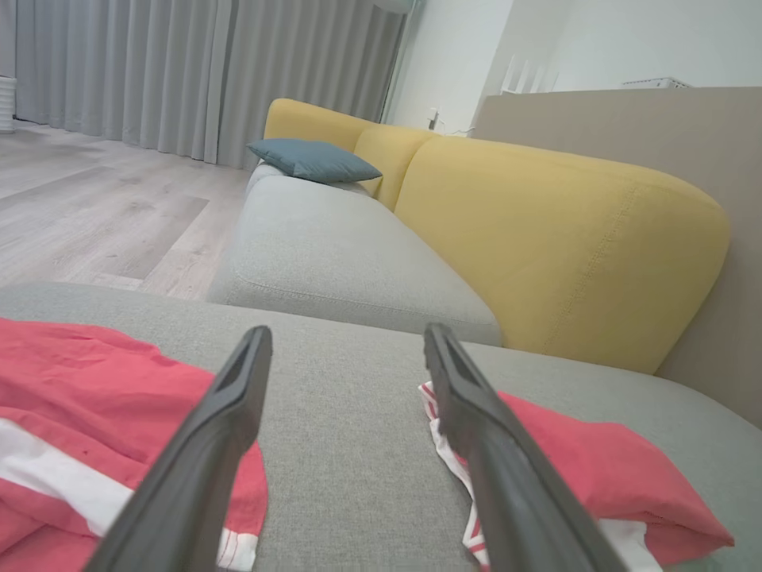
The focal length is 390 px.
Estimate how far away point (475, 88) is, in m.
1.83
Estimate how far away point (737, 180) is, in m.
0.72
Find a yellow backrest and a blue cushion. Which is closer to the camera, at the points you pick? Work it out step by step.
Yellow backrest: pixel (583, 239), depth ≈ 67.3 cm
Blue cushion: pixel (315, 161), depth ≈ 166.9 cm
Comparison: 67.3 < 166.9
Answer: yellow backrest
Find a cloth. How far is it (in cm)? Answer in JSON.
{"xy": [22, 414], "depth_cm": 20.6}
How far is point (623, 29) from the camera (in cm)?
136.6
